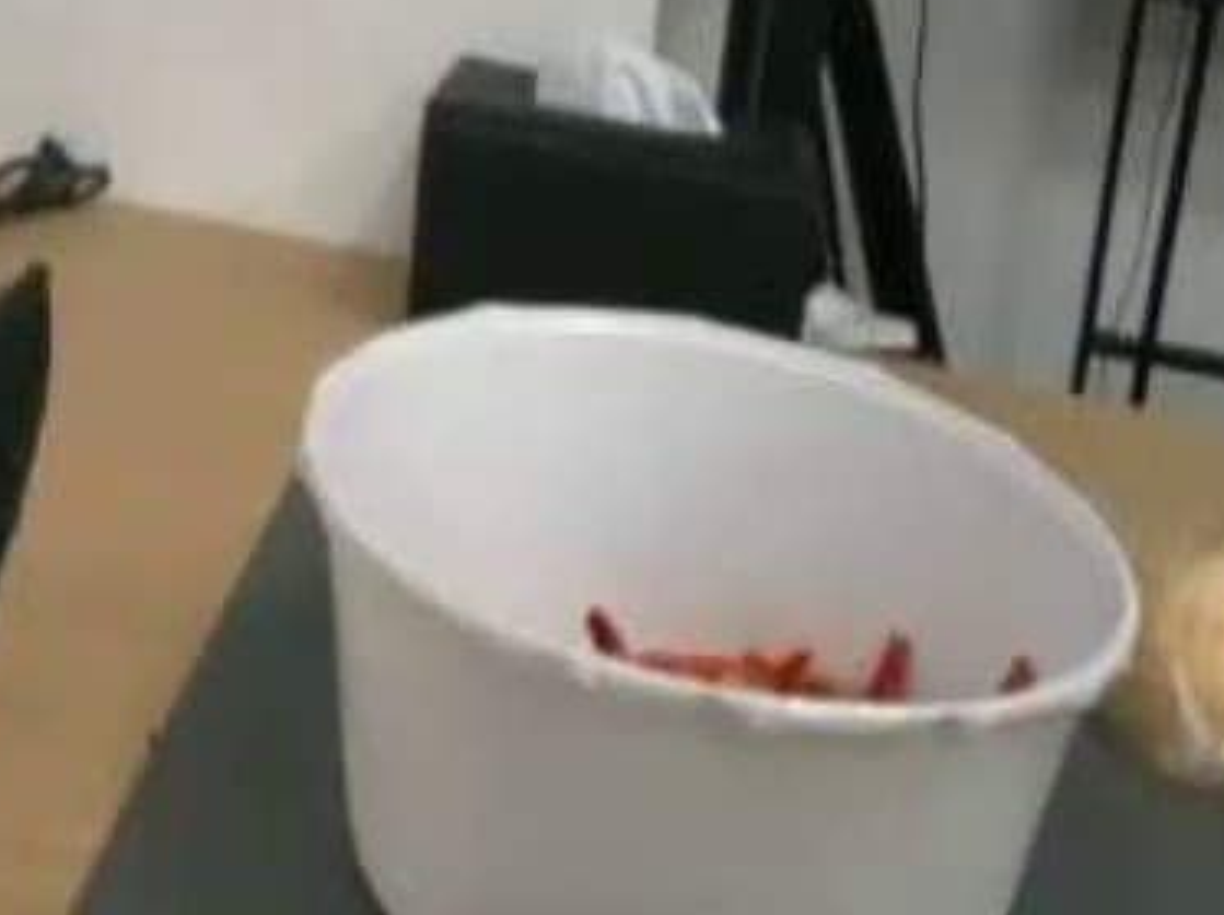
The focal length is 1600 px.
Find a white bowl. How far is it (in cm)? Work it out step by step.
Position in the image: (707, 887)
Endpoints: (329, 530), (1030, 851)
Span in the image = √((1030 − 329)² + (851 − 530)²) = 771 px
True span ≈ 18.1 cm
Depth = focal length × true span ÷ span in the image = 1600 × 18.1 ÷ 771 = 37.6 cm
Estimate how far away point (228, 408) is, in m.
0.704
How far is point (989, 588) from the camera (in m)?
0.484
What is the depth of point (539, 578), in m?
0.528
